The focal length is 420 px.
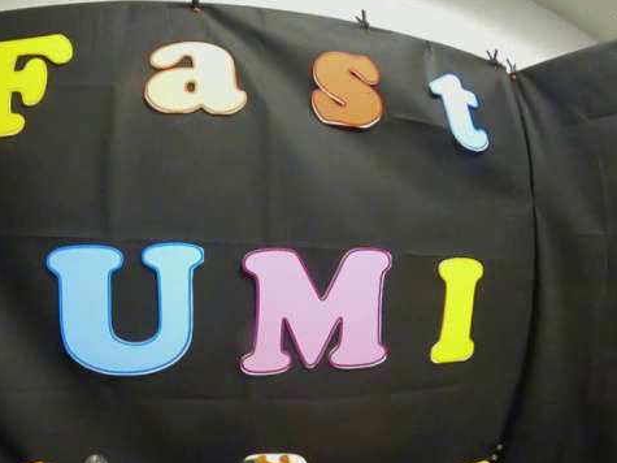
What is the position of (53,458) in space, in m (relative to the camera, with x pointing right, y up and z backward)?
(-0.503, -0.560, -0.640)

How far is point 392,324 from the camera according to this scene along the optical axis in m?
0.983

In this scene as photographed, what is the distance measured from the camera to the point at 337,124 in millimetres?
993

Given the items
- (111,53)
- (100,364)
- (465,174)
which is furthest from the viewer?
(465,174)

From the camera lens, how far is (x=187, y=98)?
874 mm

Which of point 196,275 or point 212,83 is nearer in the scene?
point 196,275

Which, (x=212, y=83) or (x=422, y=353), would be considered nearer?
(x=212, y=83)

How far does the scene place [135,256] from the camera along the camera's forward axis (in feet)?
2.557

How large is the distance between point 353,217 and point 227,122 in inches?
14.67

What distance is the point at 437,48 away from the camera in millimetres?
1203

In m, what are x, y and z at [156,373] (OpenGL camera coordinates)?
(-0.296, -0.330, -0.757)

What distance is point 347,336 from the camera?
932mm

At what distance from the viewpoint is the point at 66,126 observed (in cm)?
76.4

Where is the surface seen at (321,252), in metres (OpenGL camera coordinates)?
(0.030, -0.053, -0.933)

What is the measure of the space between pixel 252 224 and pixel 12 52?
29.53 inches

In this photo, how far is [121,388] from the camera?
724mm

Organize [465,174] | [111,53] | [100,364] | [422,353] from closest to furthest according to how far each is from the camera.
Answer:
[100,364], [111,53], [422,353], [465,174]

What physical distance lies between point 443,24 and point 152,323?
4.830ft

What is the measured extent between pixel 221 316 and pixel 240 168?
36.4 cm

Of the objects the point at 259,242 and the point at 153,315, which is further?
the point at 259,242

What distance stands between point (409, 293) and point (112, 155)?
2.554 feet

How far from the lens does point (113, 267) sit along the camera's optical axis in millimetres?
759

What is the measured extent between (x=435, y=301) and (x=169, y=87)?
2.835 feet
